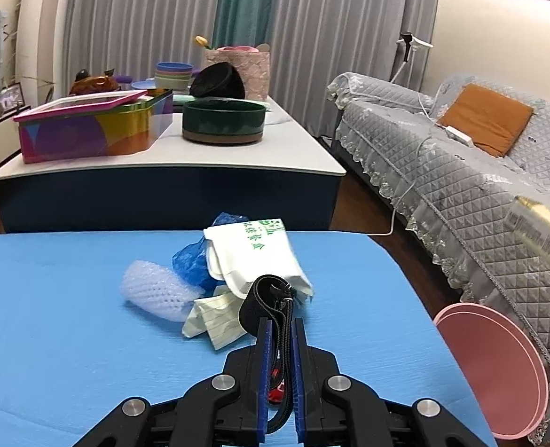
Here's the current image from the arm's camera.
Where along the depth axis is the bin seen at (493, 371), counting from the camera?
368 mm.

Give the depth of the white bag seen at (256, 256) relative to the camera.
257 mm.

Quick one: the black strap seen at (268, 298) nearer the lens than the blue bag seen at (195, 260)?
Yes.

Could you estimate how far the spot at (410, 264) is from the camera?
962 mm.

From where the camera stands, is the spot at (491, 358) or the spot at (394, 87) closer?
The spot at (491, 358).

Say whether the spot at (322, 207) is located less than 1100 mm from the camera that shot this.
Yes.

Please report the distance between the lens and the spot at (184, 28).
1681 mm.

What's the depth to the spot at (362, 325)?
297 mm.

